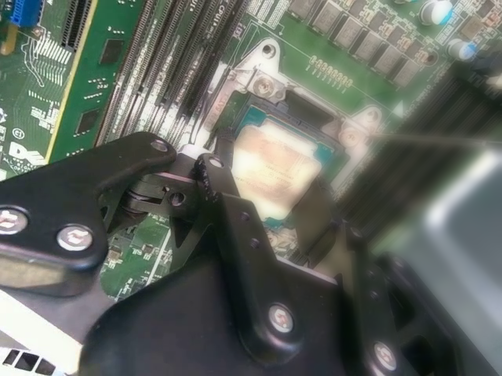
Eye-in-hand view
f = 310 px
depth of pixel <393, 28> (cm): 12.4
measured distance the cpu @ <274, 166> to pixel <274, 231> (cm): 4.4
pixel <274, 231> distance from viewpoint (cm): 17.0
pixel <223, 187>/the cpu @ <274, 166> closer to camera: pixel <223, 187>
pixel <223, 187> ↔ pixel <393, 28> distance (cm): 9.5
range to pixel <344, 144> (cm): 14.2
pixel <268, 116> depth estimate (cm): 13.6
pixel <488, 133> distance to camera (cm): 14.8
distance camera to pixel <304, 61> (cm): 13.0
